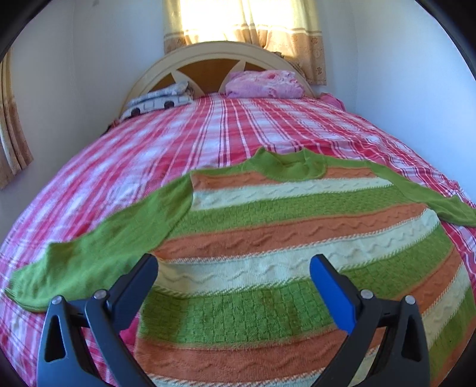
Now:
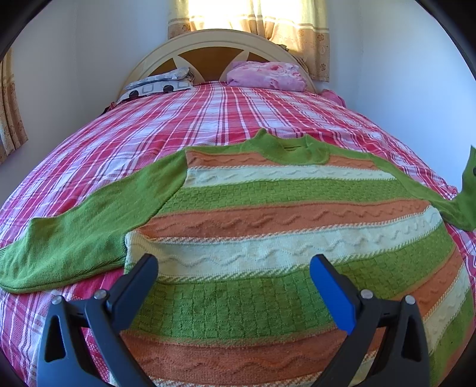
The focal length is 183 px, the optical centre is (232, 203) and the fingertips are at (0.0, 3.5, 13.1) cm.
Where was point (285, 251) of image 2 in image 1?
[283, 266]
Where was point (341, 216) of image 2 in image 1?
[336, 229]
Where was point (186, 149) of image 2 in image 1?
[191, 173]
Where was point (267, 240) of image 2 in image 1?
[267, 256]
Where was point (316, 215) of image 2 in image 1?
[311, 231]
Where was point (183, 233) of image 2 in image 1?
[193, 254]
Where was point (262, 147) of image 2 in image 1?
[262, 165]
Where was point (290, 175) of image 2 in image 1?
[288, 192]
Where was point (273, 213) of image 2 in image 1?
[272, 231]
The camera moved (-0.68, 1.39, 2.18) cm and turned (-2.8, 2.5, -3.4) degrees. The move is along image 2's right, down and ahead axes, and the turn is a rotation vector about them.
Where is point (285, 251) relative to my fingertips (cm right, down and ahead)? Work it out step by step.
In image 1: (283, 266)
Lens distortion: too large to triangulate
Depth ≈ 14.1 cm
Right of the camera ≈ 4.4 cm
Down from the camera ≈ 3.9 cm
Offset = (right, down, depth) - fingertips = (4.4, 3.9, 14.1) - (0.0, 3.5, 13.1) = (4.4, 0.4, 1.0) cm
Between the fingers? maybe
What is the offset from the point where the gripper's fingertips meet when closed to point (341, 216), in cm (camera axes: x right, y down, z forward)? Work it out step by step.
In image 1: (336, 229)
Lens distortion: too large to triangulate
Depth ≈ 16.7 cm
Right of the camera ≈ 11.6 cm
Down from the camera ≈ 1.3 cm
Offset = (right, down, depth) - fingertips = (11.6, 1.3, 16.7) - (0.0, 3.5, 13.1) = (11.6, -2.2, 3.6) cm
Between the fingers? no
